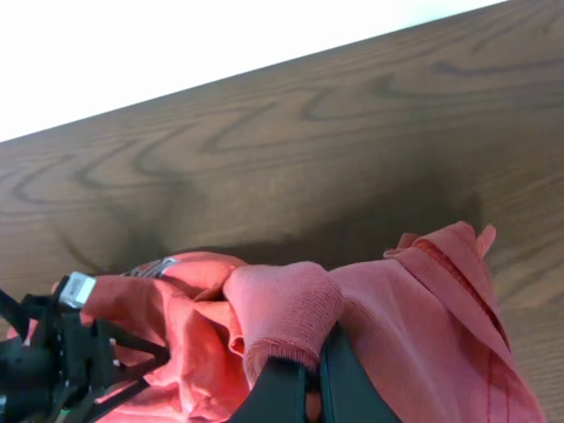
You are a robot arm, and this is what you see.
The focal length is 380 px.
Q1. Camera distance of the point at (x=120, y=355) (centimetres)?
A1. That's 36.1 cm.

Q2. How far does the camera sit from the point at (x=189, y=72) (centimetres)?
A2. 52.4 cm from the camera.

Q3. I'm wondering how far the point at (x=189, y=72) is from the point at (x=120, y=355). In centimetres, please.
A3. They're about 36.1 cm apart.

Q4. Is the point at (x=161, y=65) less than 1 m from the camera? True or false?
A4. True.

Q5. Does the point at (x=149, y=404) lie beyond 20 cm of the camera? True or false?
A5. True.

